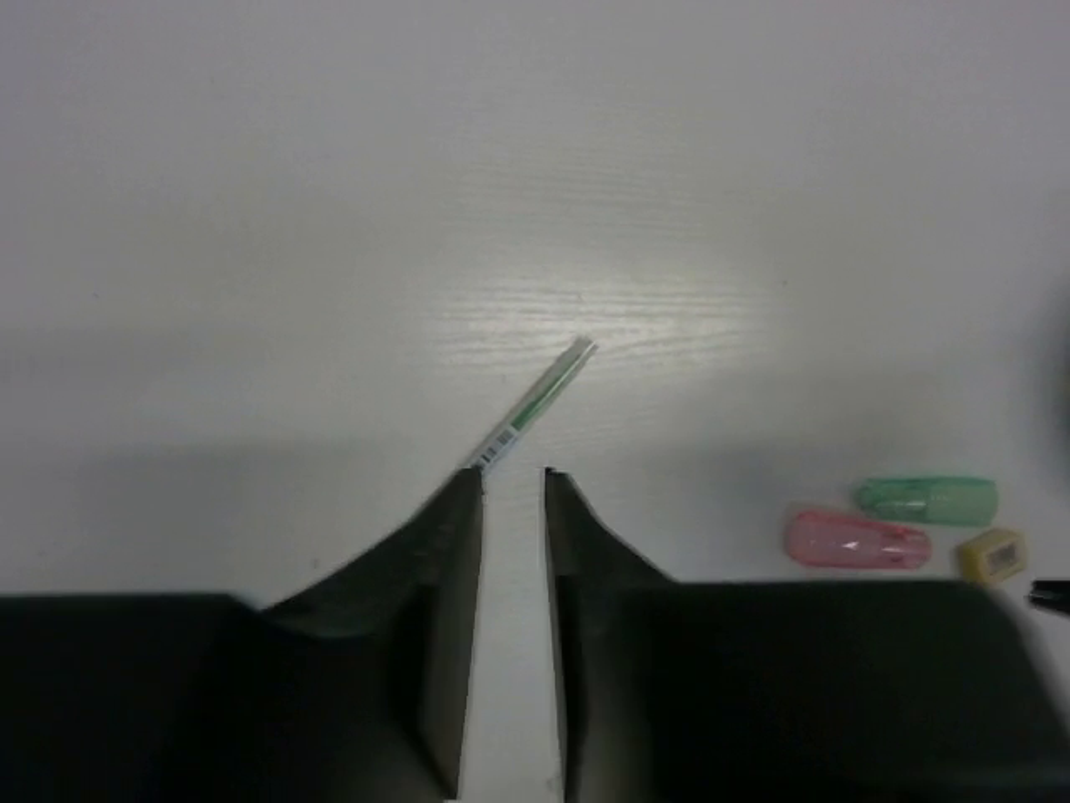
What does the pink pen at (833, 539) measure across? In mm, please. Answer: approximately 25 mm
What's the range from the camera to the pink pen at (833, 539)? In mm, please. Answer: approximately 325 mm
